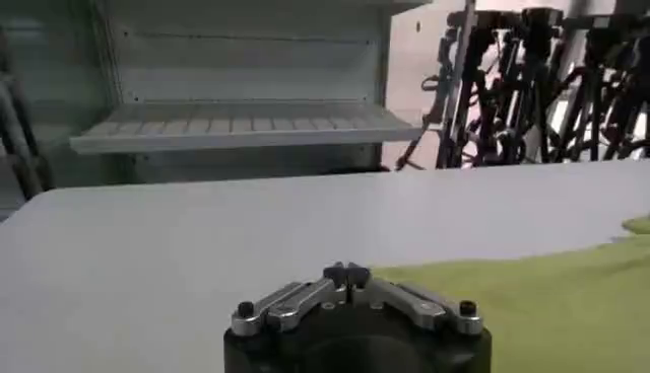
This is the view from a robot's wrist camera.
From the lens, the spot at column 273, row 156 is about 125.5 cm away.
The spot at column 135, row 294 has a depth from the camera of 25.8 cm.
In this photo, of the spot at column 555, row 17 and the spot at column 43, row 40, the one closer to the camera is the spot at column 43, row 40.
